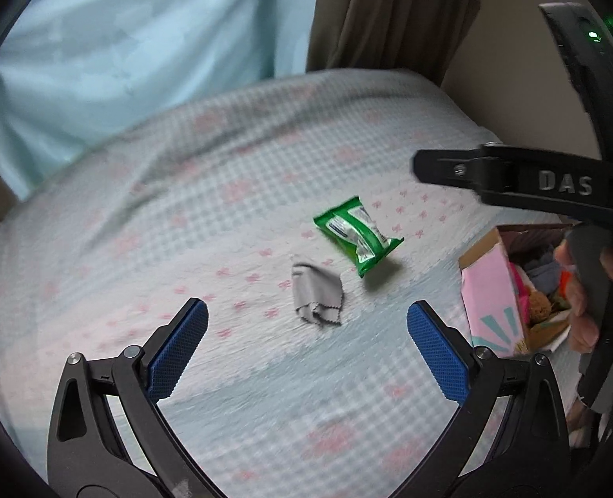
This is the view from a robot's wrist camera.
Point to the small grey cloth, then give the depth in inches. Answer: <317, 296>, 10.6 inches
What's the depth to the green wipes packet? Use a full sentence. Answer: The camera is separated from the green wipes packet by 11.2 inches.
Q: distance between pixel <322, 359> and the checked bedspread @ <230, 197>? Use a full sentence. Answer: The distance from pixel <322, 359> to the checked bedspread @ <230, 197> is 10.0 inches.
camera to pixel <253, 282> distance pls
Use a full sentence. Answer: Measured from the camera, pixel <253, 282> is 11.3 inches away.
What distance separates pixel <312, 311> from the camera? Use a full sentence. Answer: From the viewpoint of this photo, pixel <312, 311> is 10.4 inches away.
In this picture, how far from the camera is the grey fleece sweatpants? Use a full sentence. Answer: I can't find the grey fleece sweatpants in this picture.
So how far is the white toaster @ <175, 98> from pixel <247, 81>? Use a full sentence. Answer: I can't find the white toaster in this picture.
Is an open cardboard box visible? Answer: Yes.
